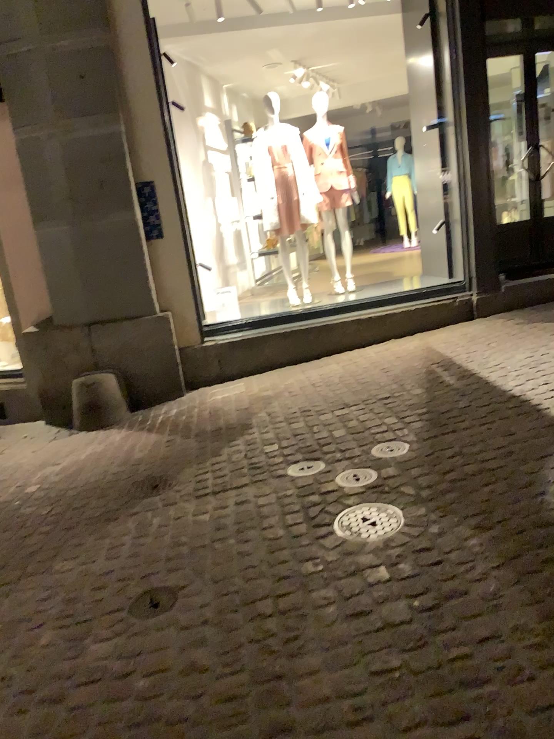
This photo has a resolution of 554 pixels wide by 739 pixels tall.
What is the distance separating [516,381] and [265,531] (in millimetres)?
2006

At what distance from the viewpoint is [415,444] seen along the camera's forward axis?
330 centimetres

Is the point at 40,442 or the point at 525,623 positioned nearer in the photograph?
the point at 525,623

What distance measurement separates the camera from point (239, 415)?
430 cm

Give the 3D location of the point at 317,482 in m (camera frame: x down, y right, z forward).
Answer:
(0.61, 0.21, 3.09)

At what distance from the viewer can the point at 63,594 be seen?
8.30 ft

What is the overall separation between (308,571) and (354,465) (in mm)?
969

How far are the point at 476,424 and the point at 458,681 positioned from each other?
73.5 inches

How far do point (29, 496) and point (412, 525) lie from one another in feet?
7.83

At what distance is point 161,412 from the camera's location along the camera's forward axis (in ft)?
15.6

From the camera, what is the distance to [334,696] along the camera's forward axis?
171 centimetres

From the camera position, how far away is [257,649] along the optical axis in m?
1.95

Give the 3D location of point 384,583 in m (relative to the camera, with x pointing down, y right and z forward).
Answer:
(0.78, 0.38, 2.16)

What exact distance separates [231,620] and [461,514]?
3.39ft

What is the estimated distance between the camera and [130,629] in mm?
2195

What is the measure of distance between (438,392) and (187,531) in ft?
6.35

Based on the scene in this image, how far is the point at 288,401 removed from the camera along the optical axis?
4383 millimetres

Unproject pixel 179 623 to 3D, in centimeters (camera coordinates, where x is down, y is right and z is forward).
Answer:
(93, -34, 217)

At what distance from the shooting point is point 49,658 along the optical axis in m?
2.13
